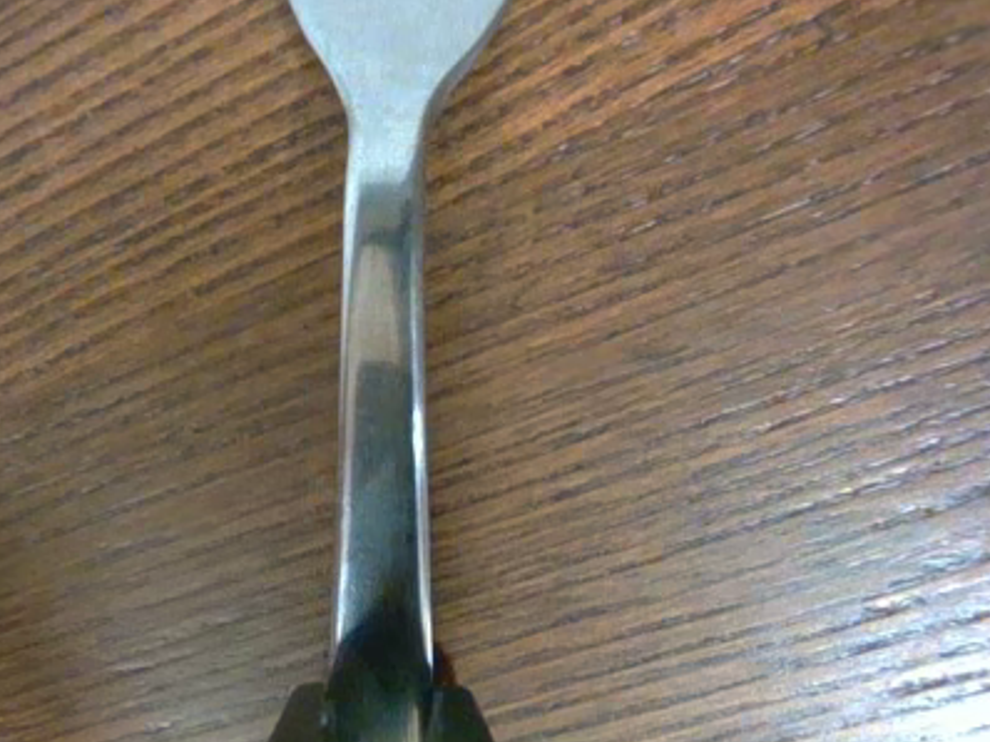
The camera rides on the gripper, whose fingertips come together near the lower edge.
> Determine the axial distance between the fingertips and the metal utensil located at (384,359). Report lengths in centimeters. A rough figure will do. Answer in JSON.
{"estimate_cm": 1}
